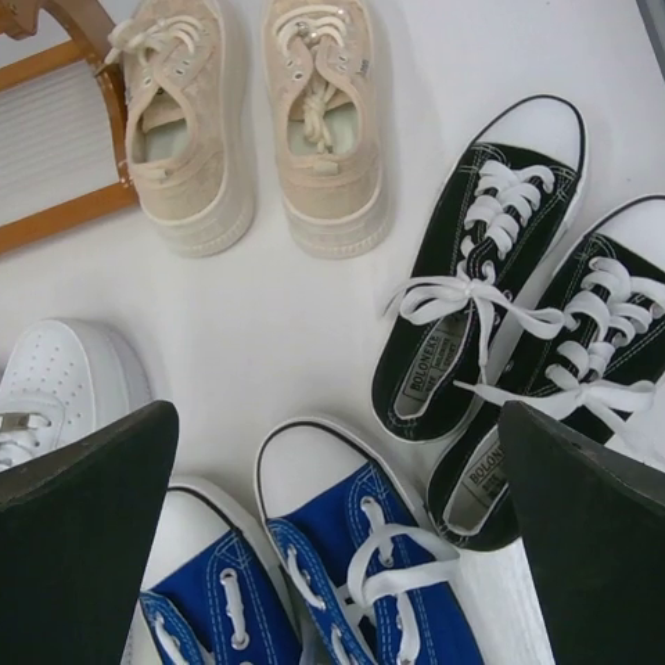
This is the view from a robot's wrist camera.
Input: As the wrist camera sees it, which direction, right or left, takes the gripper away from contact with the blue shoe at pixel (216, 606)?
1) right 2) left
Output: 1)
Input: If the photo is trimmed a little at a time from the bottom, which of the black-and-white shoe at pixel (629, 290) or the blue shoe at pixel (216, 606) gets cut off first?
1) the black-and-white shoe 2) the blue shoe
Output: 2)
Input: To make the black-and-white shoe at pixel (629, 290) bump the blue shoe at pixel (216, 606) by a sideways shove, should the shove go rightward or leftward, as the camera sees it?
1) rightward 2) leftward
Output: 2)
